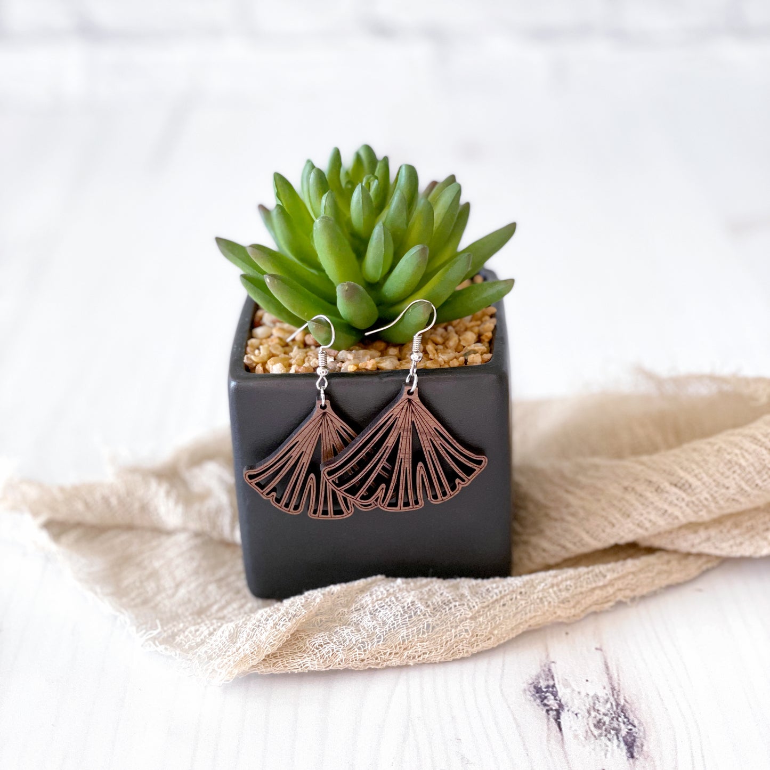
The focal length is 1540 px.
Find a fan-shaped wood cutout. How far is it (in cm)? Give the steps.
Location: (402, 460)
Edge pixels: (322, 472), (482, 454)
Span in pixels = sqrt((482 - 322)**2 + (472 - 454)**2) = 161 px
True span ~ 4.0 cm
Depth = focal length * true span / span in pixels = 1540 * 4.0 / 161 = 38.3 cm
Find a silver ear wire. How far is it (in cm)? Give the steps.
Location: (415, 341)
Edge pixels: (410, 392), (414, 299)
Span in pixels = sqrt((414 - 410)**2 + (392 - 299)**2) = 93 px
True span ~ 2.2 cm
Depth = focal length * true span / span in pixels = 1540 * 2.2 / 93 = 36.4 cm
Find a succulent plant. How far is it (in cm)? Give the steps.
Location: (366, 251)
Edge pixels: (219, 246), (496, 251)
Span in pixels = sqrt((496 - 219)**2 + (251 - 246)**2) = 277 px
True span ~ 6.9 cm
Depth = focal length * true span / span in pixels = 1540 * 6.9 / 277 = 38.4 cm
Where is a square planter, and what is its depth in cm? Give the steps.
Location: (377, 529)
Edge pixels: (236, 486), (509, 470)
Span in pixels = sqrt((509 - 236)**2 + (486 - 470)**2) = 273 px
True span ~ 6.9 cm
Depth = focal length * true span / span in pixels = 1540 * 6.9 / 273 = 38.9 cm
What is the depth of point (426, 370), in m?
0.370
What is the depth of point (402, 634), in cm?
38.2
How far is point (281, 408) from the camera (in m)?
0.374
